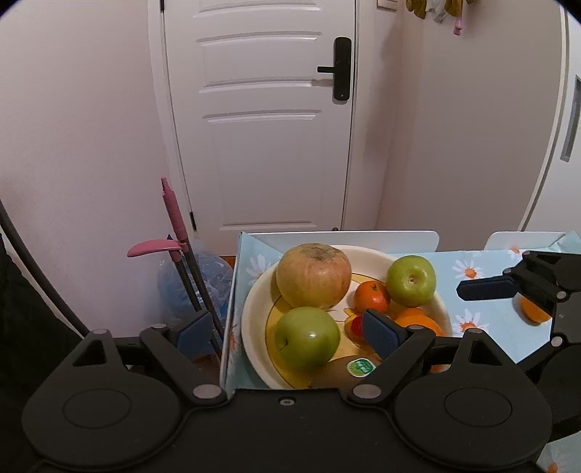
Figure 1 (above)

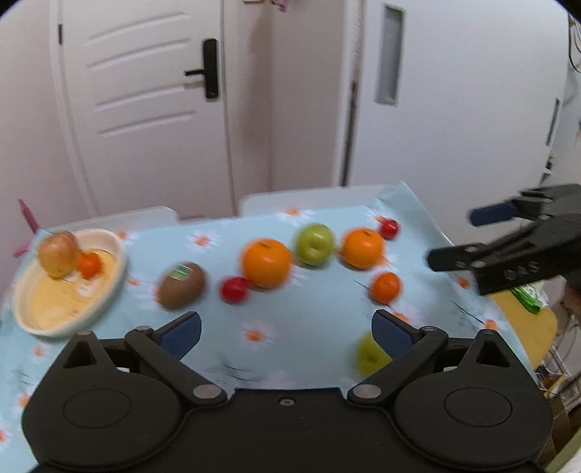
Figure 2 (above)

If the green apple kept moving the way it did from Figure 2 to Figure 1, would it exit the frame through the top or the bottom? The bottom.
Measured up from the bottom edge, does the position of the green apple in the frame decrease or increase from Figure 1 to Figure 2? Increase.
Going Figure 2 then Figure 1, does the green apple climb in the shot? No.
